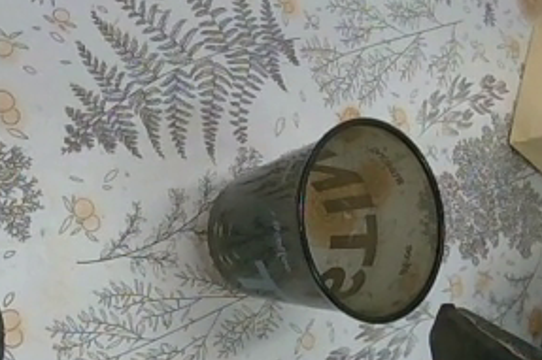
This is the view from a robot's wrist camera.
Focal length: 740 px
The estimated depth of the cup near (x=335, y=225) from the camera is 39.0 centimeters.
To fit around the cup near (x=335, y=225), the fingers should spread 10.3 centimeters.
